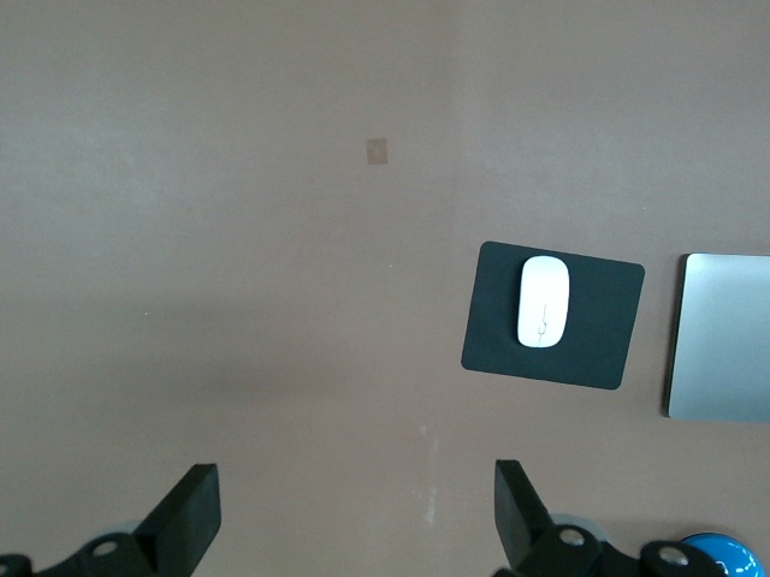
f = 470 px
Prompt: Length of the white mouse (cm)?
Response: 11.2 centimetres

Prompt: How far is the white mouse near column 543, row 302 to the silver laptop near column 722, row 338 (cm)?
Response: 23.8 centimetres

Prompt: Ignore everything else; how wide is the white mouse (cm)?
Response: 5.9 centimetres

